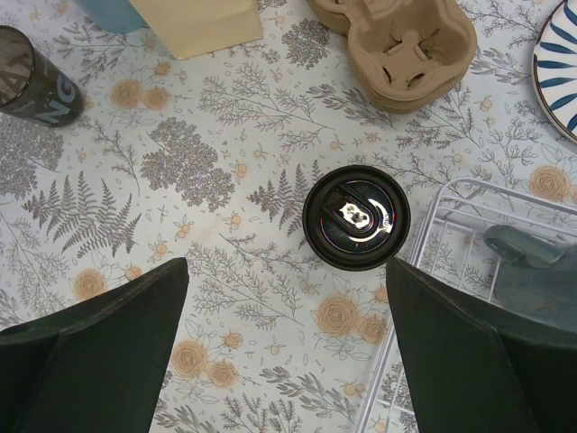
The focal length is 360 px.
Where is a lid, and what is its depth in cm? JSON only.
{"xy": [355, 212], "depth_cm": 28.7}
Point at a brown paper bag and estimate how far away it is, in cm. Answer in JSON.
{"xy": [193, 27], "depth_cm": 38.1}
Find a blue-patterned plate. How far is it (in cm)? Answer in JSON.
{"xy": [555, 49], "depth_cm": 37.7}
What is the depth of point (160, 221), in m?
0.41
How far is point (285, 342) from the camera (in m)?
0.39
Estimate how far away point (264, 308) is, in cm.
39.1
